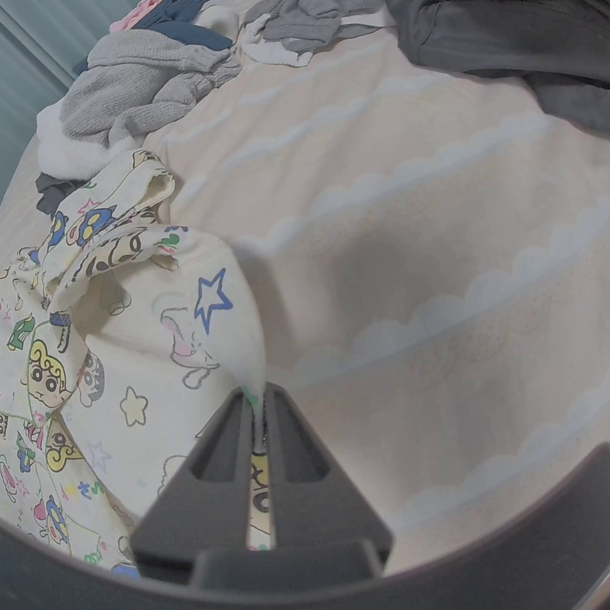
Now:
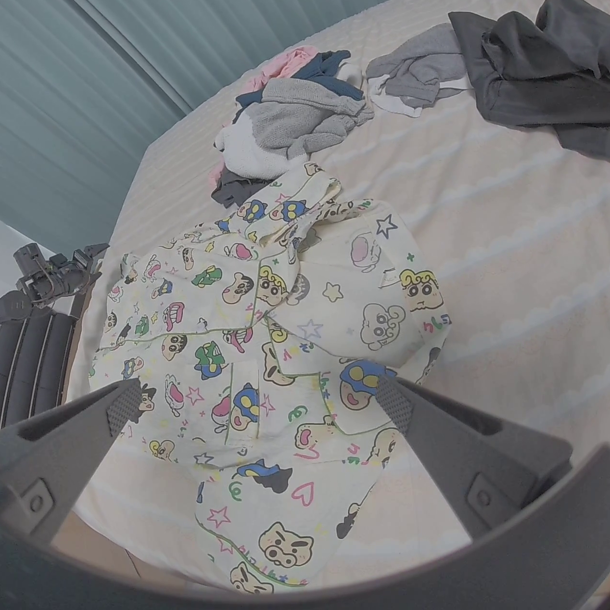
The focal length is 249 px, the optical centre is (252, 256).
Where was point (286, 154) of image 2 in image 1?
[105, 140]
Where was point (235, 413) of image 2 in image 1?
[50, 522]
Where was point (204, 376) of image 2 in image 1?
[21, 468]
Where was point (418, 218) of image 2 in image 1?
[271, 247]
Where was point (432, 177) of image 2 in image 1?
[308, 162]
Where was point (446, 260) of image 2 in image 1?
[314, 351]
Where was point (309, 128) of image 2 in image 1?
[143, 97]
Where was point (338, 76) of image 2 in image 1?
[196, 22]
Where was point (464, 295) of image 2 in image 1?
[343, 435]
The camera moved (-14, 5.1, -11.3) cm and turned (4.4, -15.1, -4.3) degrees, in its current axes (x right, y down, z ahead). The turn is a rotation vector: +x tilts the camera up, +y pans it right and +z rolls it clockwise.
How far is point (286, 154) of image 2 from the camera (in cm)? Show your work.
Match in image 1: (105, 140)
Lens distortion: too large to triangulate
Depth by eye ~ 38.6 cm
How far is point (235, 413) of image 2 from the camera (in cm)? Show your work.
Match in image 1: (50, 522)
Lens distortion: too large to triangulate
Depth by eye ~ 24.6 cm
